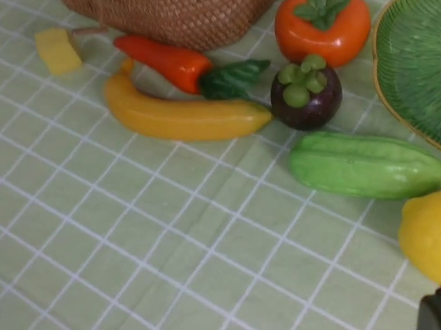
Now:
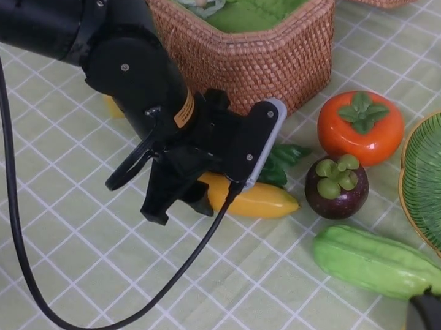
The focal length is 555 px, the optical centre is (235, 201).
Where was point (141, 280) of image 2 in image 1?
[111, 235]
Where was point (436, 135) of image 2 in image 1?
[407, 18]
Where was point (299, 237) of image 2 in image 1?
[275, 156]
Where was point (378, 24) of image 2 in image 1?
out of view
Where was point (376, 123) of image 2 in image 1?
[338, 15]
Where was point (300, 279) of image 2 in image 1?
[283, 200]
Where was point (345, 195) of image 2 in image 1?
[315, 100]
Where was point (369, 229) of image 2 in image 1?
[349, 133]
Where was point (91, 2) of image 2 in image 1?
moved
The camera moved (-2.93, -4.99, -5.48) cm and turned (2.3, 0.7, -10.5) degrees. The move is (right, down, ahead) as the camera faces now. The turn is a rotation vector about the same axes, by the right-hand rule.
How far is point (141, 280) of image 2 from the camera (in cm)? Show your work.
Same point in image 1: (111, 235)
Lens distortion: small
Without the rotation = (111, 235) rotated by (-2.3, -0.7, 10.5) degrees = (97, 233)
Disparity in y = 233 - 280 = -47 px
Pixels from centre = 233 - 201 = 32 px
Depth = (focal length * move down - pixels from centre * move ahead) / disparity = (555 * (-4.99) - 32 * (-5.48)) / (-47) = (-2769.45 - (-175.36)) / (-47) = -2594.09 / (-47) = 55.2 cm
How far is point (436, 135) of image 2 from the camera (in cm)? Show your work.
Same point in image 1: (407, 18)
Lens distortion: small
Without the rotation = (407, 18) rotated by (-2.3, -0.7, 10.5) degrees = (426, 76)
Disparity in y = 76 - 135 = -59 px
Pixels from centre = 76 - 201 = -125 px
Depth = (focal length * move down - pixels from centre * move ahead) / disparity = (555 * (-4.99) - (-125) * (-5.48)) / (-59) = (-2769.45 - 685) / (-59) = -3454.45 / (-59) = 58.5 cm
